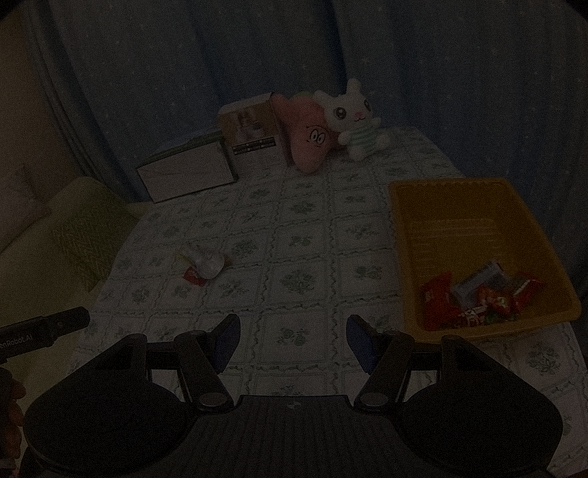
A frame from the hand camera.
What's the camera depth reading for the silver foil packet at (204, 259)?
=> 46.2 cm
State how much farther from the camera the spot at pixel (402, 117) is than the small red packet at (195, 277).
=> 28.0 cm
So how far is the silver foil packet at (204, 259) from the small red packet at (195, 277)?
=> 3.5 cm
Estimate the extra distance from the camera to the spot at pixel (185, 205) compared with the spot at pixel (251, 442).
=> 63.3 cm
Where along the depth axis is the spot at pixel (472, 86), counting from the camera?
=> 59.6 cm
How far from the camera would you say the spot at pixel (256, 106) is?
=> 57.6 cm
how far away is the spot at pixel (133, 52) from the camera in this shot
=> 76.2 cm
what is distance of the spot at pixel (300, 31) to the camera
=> 58.4 cm
